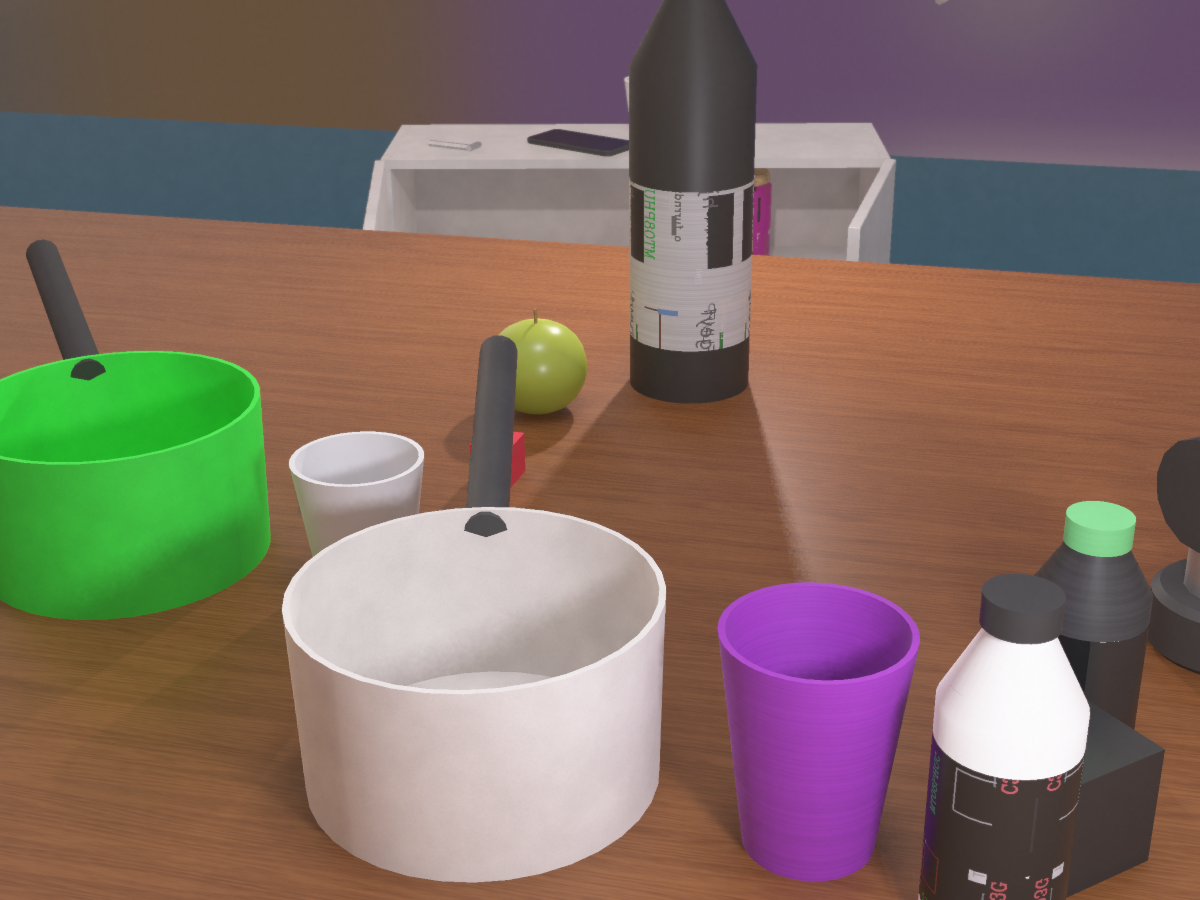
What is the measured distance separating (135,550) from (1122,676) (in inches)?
20.15

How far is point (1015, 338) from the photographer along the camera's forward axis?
4.234 feet

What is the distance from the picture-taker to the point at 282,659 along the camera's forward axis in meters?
0.859

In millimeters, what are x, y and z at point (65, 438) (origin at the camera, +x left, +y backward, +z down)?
(331, -1013, -7)

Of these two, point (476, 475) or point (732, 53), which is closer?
point (476, 475)

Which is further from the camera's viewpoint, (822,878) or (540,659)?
(540,659)

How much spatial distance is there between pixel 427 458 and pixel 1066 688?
1.886ft

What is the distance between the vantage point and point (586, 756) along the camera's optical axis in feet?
2.244

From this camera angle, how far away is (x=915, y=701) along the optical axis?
2.676 ft

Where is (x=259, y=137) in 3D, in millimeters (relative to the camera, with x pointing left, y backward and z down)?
(1170, -5619, -1074)

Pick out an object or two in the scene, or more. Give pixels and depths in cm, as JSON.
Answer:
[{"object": "bottle", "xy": [1006, 754], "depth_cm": 59.6}]

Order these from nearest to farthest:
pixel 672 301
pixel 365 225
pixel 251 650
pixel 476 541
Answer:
pixel 476 541 < pixel 251 650 < pixel 672 301 < pixel 365 225

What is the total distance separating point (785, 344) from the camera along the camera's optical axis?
1.284 metres

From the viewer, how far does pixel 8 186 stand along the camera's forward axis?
5054 millimetres

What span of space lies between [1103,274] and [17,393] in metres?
3.576

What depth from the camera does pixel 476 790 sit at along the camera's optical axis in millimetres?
672

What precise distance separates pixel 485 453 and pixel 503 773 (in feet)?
0.721

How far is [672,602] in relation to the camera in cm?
91.0
